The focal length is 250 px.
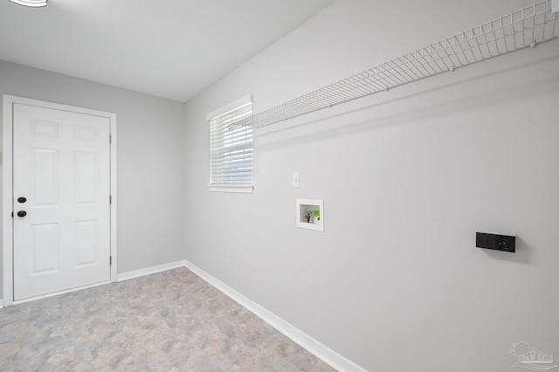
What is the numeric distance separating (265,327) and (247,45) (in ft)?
8.73

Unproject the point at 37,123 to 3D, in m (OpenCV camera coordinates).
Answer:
(-2.80, -0.72, 2.87)

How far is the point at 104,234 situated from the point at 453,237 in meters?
3.86

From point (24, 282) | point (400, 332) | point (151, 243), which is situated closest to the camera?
point (400, 332)

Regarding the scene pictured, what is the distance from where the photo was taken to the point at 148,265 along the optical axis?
3.69 m

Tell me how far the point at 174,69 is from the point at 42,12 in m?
1.13

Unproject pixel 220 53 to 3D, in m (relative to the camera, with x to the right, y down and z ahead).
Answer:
(-0.60, -1.35, 2.54)

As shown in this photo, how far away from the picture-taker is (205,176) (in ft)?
11.4

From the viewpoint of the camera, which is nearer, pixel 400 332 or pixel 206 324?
pixel 400 332

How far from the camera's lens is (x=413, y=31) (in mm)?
1396

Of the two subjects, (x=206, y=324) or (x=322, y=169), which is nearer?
(x=322, y=169)

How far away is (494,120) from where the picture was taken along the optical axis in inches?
45.2

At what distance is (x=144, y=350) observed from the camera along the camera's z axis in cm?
198

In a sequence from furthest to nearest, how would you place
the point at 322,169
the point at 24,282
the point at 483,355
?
the point at 24,282, the point at 322,169, the point at 483,355

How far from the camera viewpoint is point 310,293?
2014mm

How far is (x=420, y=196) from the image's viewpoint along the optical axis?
1.39 m

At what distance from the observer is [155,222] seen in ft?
12.4

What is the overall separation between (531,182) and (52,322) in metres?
3.76

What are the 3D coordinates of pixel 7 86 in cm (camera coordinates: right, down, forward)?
(-298, -108, 272)

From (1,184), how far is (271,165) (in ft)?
9.68

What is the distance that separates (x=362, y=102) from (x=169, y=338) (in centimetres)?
243

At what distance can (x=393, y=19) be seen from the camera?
1477 millimetres

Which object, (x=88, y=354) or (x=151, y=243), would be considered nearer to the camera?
(x=88, y=354)
